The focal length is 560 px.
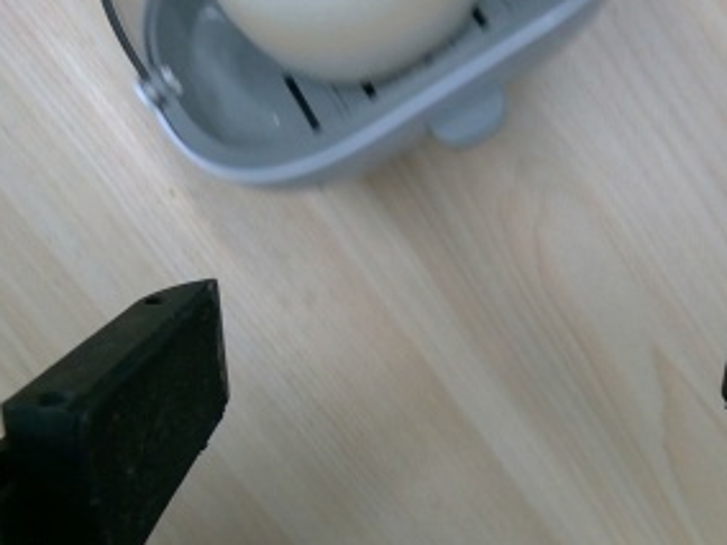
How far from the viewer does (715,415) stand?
0.191 meters

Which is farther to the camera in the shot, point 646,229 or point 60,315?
point 60,315

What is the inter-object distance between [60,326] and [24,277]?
0.020 meters

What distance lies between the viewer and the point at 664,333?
7.42 inches

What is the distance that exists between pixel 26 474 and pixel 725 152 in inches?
8.13

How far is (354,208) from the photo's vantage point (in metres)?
0.191

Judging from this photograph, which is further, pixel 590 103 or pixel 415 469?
pixel 415 469

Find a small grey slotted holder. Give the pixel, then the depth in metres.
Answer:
(308, 159), 0.146 metres

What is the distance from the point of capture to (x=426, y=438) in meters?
0.202

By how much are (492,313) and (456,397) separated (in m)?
0.033

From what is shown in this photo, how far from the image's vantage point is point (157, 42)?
174 millimetres

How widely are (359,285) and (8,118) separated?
0.128m

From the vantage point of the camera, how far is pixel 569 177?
0.183 meters

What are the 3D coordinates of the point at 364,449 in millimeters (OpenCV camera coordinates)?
(1, 64, 204)

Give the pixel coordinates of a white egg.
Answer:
[341, 6]

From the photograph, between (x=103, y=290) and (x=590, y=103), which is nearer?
(x=590, y=103)

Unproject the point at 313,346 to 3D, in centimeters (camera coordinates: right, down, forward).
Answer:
(-1.7, 2.6, 20.0)

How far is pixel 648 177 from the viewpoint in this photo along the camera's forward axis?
0.181 metres

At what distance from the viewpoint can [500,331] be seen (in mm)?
193
